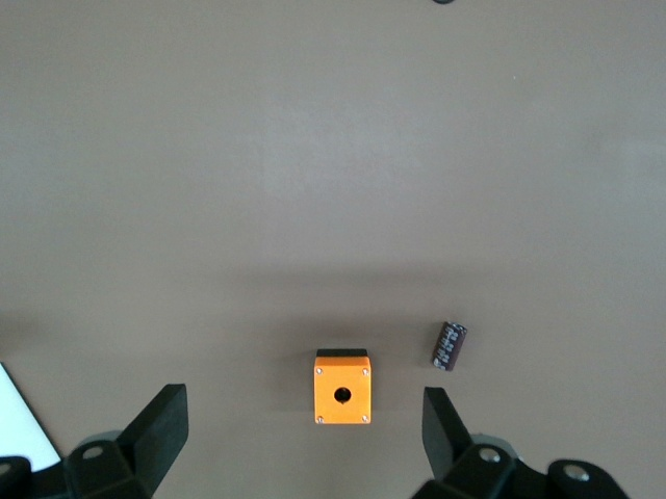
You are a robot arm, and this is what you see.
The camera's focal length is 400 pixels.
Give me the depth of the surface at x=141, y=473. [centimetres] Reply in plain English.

Approximately 11.7 cm.

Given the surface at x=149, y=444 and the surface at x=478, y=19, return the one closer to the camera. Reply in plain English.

That would be the surface at x=149, y=444.

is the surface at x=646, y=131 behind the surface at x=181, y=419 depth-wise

yep

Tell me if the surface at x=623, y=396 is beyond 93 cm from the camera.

nope

